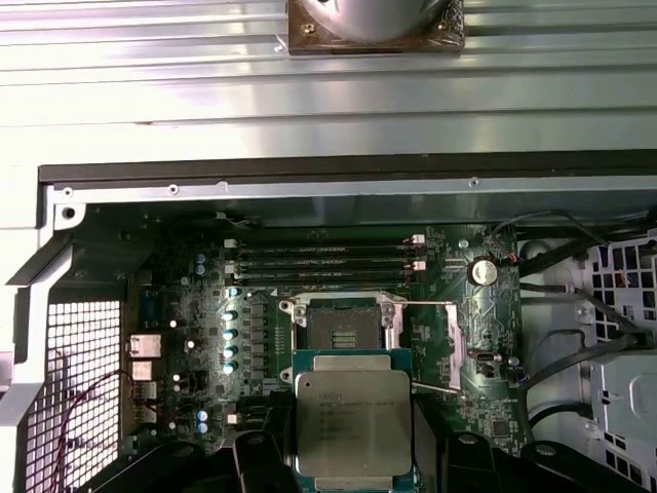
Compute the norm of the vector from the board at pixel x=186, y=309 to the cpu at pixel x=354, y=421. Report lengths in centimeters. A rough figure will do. about 22 cm
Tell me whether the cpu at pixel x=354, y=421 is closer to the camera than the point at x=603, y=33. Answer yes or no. yes
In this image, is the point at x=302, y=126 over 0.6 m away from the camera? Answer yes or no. no
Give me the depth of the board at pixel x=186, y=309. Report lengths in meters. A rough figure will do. about 0.33 m
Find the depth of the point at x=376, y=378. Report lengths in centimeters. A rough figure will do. about 15 cm
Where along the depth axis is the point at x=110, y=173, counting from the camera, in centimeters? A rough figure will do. about 19 cm
